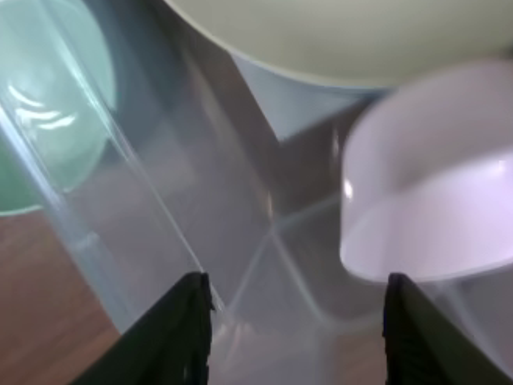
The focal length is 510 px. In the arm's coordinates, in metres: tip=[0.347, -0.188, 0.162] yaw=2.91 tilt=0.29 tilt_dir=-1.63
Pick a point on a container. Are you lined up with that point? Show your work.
Container: pixel (203, 195)
Spot straight below the gripper: (315, 128)
Error right in the picture ≈ -0.060 m
Error up in the picture ≈ -0.038 m
Picture right, in the arm's axes = (cos(yaw), sin(yaw)) = (cos(2.91), sin(2.91)) = (-0.973, 0.230)
Picture up, in the arm's axes = (-sin(yaw), cos(yaw)) = (-0.230, -0.973)
Move = error right * picture right + error up * picture up = -0.060 * (-0.973, 0.230) + (-0.038) * (-0.230, -0.973) = (0.067, 0.023) m
Target = tip + move = (0.347, -0.188) + (0.067, 0.023) = (0.414, -0.165) m
Distance to move = sqrt(0.067^2 + 0.023^2) = 0.071 m
Lined up (within 0.02 m)? 0.071 >= 0.02, so no
